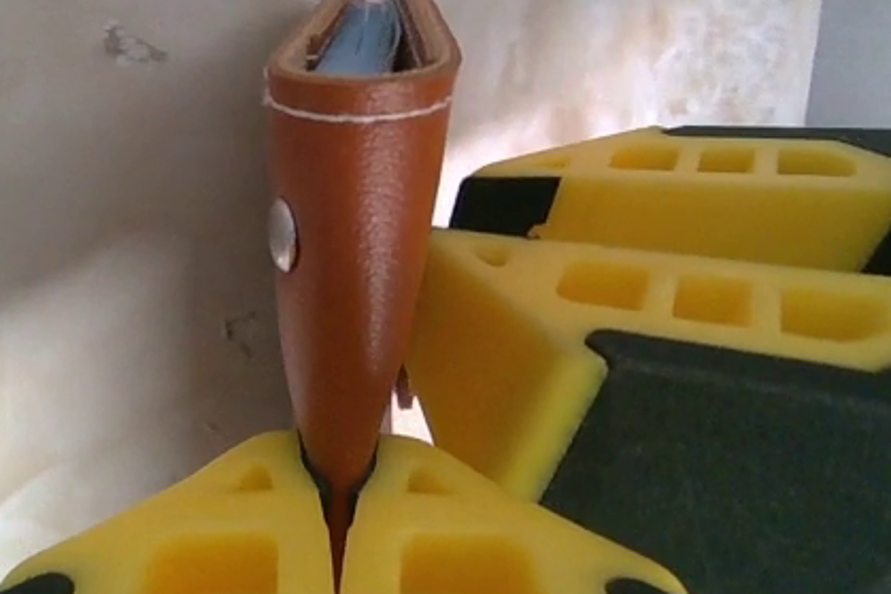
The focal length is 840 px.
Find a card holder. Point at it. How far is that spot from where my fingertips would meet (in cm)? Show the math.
Where the fingertips would meet: at (339, 487), depth ≈ 9.4 cm
Card holder: at (360, 194), depth ≈ 7.2 cm
Forward = object depth - fingertip depth = 7.2 - 9.4 = -2.2 cm
Right of the fingertips ≈ 0.2 cm
Down from the fingertips ≈ -3.3 cm
Straight-line distance = √(forward² + right² + down²) = √((-2.2)² + 0.2² + (-3.3)²) = 4.0 cm
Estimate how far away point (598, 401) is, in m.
0.085
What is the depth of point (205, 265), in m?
0.139
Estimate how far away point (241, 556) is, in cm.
7.1
